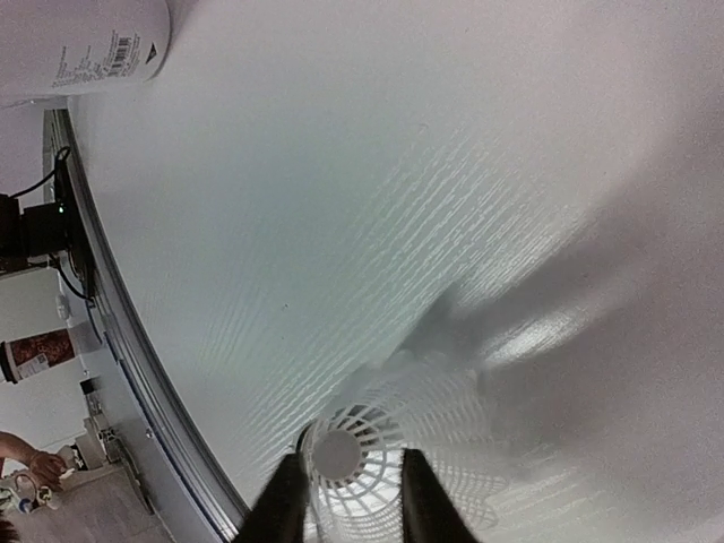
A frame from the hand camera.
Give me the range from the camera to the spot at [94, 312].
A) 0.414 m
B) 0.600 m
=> A) 0.414 m
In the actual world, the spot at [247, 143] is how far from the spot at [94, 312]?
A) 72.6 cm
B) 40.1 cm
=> B) 40.1 cm
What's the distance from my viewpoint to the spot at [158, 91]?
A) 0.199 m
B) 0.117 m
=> A) 0.199 m
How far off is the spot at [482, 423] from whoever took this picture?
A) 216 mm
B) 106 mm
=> B) 106 mm
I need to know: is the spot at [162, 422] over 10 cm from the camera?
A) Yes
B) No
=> A) Yes
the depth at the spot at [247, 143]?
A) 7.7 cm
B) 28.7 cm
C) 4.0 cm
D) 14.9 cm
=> D) 14.9 cm
